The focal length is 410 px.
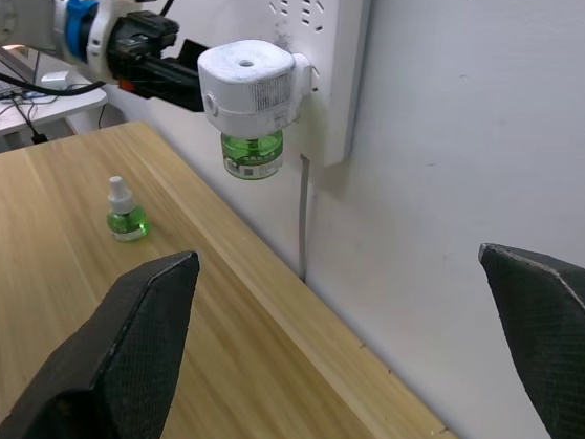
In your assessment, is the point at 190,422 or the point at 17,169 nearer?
the point at 190,422

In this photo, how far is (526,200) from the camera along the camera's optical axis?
0.693 ft

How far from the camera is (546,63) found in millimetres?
180

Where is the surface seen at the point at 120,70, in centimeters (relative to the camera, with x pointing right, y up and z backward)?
(-13.3, 11.4, -31.8)

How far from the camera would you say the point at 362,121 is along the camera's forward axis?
0.29m

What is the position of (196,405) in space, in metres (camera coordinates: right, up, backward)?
(-0.077, -0.150, -0.330)

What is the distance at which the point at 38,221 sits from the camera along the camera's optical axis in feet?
1.66

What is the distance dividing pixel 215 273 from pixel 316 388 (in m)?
0.17

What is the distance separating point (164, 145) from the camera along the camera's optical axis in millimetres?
663

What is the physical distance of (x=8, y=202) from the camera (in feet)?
1.75

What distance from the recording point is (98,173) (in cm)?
59.2

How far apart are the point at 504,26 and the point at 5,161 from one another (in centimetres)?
67.2

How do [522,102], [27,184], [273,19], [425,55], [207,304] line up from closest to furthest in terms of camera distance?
[522,102], [425,55], [273,19], [207,304], [27,184]

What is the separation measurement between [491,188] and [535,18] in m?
0.09

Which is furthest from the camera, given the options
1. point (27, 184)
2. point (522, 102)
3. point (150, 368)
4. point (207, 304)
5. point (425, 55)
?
point (27, 184)

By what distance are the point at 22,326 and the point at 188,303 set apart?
0.38 meters

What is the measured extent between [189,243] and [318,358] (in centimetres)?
20.6

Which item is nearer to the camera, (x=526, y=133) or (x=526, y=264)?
(x=526, y=264)

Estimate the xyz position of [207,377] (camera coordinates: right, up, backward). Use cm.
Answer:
(-7.2, -13.4, -34.9)

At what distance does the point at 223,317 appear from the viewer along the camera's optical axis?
1.305 ft

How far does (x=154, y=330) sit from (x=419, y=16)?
222mm

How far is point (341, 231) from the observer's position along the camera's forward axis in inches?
14.41

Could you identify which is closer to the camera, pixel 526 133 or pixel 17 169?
pixel 526 133
